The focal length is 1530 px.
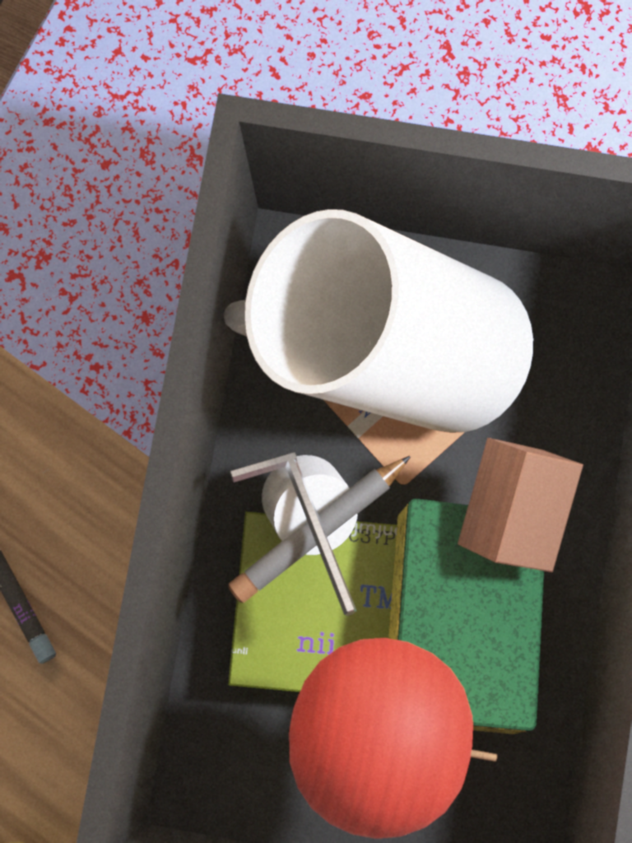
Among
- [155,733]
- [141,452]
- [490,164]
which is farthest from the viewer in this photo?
[141,452]

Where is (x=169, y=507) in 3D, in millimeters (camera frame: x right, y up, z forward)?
(-55, -32, 573)

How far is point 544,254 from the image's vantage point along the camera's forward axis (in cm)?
69.8

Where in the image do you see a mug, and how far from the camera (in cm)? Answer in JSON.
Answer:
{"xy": [342, 310], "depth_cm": 63.9}

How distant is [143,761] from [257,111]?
26.4 centimetres

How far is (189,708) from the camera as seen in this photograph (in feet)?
2.203

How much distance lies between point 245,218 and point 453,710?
24.1 cm

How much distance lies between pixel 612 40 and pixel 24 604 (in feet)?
1.229

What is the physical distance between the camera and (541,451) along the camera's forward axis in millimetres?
608

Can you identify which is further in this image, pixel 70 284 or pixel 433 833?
pixel 70 284

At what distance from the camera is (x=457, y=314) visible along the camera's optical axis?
58.7 centimetres

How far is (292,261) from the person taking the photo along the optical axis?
0.600m

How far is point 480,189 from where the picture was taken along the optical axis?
62.1 centimetres

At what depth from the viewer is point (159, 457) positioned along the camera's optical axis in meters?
0.570

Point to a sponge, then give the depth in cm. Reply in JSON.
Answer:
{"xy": [469, 615], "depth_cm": 61.3}

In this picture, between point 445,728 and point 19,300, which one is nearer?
point 445,728

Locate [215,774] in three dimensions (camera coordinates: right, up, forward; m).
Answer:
(-0.044, -0.154, 0.667)

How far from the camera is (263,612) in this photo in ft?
2.130

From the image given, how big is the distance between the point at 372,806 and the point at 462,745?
0.125ft
